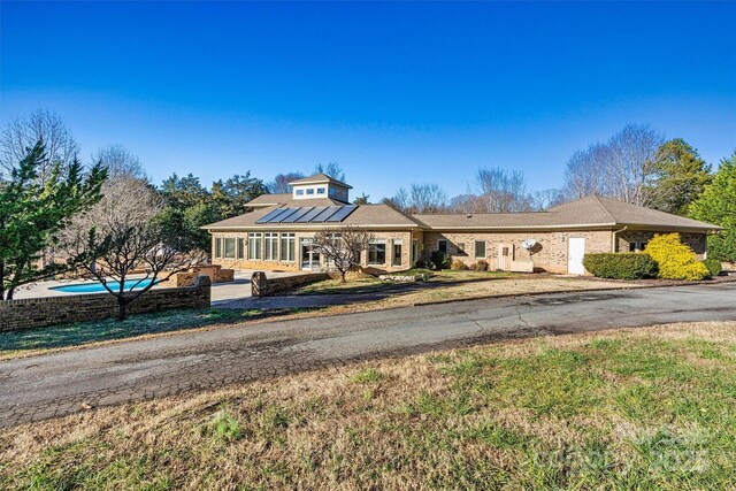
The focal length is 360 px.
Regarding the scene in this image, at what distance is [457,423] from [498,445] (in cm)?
47

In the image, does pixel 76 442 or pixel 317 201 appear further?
pixel 317 201

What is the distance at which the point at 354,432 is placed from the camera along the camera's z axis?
3406 millimetres

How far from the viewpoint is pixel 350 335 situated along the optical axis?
7.41 m

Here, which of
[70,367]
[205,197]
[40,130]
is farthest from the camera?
[205,197]

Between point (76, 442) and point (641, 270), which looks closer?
point (76, 442)

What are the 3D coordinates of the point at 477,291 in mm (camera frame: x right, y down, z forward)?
(4051, 1697, 13180)

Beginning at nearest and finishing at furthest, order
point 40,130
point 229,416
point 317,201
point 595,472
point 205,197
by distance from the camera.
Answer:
point 595,472
point 229,416
point 40,130
point 317,201
point 205,197

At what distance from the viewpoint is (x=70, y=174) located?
9.43 m

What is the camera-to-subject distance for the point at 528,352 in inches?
229

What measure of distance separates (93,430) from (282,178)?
68947 millimetres

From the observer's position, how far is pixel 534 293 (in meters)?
12.6

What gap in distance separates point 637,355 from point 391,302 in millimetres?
6705

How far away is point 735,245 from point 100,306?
3634cm

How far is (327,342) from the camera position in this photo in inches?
272

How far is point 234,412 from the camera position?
3.82m

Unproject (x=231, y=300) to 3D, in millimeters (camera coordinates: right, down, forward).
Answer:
(-4976, 2016, 13047)

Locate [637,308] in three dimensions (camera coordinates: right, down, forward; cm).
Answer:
(747, 175, 990)

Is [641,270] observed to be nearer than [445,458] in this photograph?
No

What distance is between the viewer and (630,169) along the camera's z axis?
3334 centimetres

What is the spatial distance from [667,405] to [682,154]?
41145 millimetres

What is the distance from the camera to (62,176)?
1012cm

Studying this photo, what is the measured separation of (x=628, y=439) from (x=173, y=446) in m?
4.08
